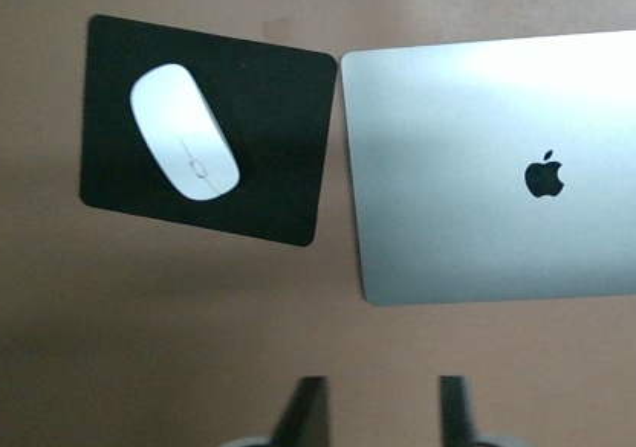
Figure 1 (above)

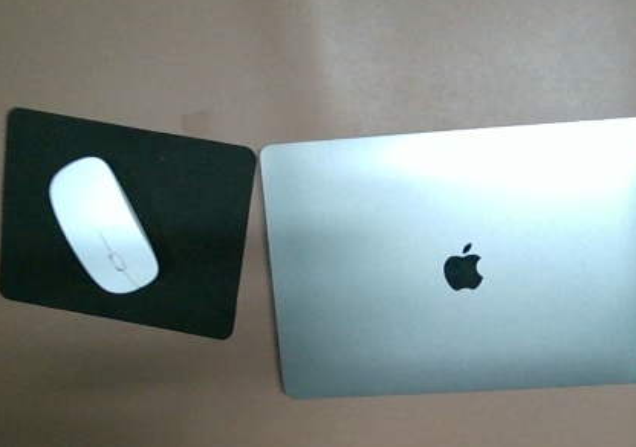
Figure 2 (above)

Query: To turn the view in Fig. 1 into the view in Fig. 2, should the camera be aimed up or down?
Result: up
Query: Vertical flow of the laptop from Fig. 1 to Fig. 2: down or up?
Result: down
